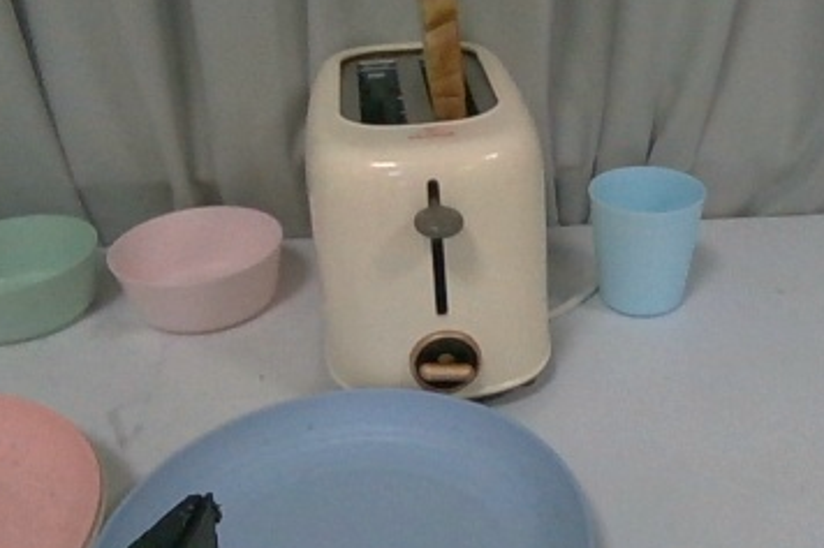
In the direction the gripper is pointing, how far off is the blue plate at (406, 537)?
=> That'd be 0.26 m.
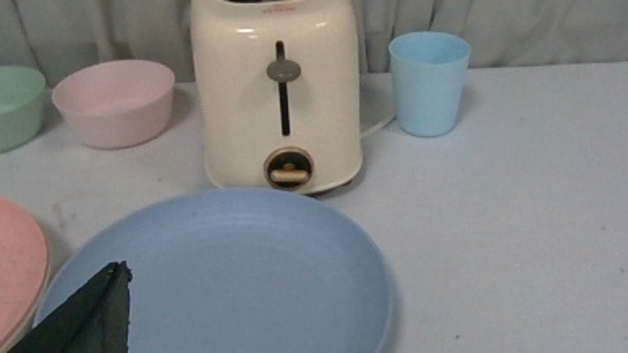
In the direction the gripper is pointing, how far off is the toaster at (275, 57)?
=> That'd be 0.36 m.
